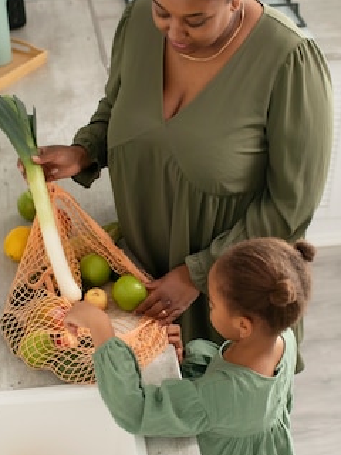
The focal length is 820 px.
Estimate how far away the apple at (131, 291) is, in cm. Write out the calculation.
Edge pixels: (114, 281), (140, 305)
True size ~ 6.9 cm
Apparent size = sqrt((140 - 114)**2 + (305 - 281)**2) = 35 px
Distance = focal length * true size / apparent size = 820 * 6.9 / 35 = 161.7 cm
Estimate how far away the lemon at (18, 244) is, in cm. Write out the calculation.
Edge pixels: (26, 225), (13, 262)
True size ~ 8.3 cm
Apparent size = sqrt((26 - 13)**2 + (262 - 225)**2) = 39 px
Distance = focal length * true size / apparent size = 820 * 8.3 / 39 = 174.5 cm
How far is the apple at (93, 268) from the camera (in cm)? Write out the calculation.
Edge pixels: (95, 252), (95, 287)
True size ~ 7.1 cm
Apparent size = 287 - 252 = 35 px
Distance = focal length * true size / apparent size = 820 * 7.1 / 35 = 166.3 cm
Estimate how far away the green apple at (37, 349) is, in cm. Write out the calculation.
Edge pixels: (39, 329), (39, 369)
True size ~ 7.2 cm
Apparent size = 369 - 329 = 40 px
Distance = focal length * true size / apparent size = 820 * 7.2 / 40 = 147.6 cm
